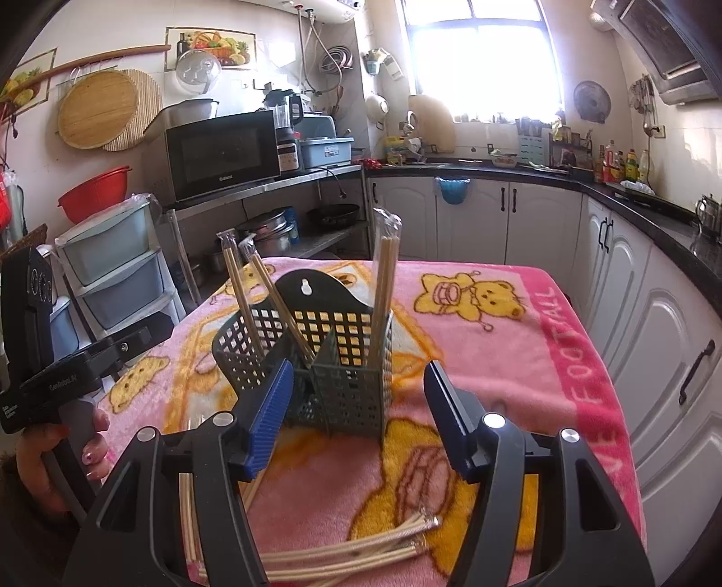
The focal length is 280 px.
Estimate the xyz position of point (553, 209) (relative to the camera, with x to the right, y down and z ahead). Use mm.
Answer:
(989, -443, 1096)

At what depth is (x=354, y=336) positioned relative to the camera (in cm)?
29.0

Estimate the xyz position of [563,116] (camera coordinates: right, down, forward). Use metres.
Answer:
(1.351, -1.191, 1.139)

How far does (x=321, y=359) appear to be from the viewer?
0.25 metres

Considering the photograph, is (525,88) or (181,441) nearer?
(181,441)

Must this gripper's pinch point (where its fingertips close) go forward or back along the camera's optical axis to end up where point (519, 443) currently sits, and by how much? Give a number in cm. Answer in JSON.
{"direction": "back", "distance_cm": 6.6}

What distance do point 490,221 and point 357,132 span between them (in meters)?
1.09

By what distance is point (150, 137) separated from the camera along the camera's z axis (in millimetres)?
691

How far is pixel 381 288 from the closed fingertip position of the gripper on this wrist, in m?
0.13

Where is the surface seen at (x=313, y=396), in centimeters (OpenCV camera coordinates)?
(-4.2, 9.4, 25.1)

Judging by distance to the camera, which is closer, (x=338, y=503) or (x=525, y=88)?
(x=338, y=503)

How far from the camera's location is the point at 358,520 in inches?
7.36

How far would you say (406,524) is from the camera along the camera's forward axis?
0.17m

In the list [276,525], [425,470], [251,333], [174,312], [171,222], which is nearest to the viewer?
[276,525]

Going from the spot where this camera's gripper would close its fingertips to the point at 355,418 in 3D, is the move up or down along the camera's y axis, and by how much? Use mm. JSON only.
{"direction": "down", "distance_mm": 83}

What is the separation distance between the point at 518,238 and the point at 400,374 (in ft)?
4.23

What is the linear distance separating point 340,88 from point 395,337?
1856 millimetres

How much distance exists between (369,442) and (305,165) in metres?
1.28

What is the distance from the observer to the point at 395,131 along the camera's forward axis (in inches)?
71.22

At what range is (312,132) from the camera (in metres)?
1.45

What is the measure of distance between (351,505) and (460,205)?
57.56 inches

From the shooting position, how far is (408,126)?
147.3 cm

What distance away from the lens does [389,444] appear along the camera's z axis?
0.26m

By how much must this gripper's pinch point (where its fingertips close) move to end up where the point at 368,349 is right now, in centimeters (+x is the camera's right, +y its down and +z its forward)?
(0.9, 1.7, 15.3)

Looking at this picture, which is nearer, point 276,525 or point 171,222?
point 276,525

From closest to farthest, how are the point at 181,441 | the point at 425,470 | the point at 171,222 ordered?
the point at 181,441, the point at 425,470, the point at 171,222

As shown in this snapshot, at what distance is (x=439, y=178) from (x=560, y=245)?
73.6cm
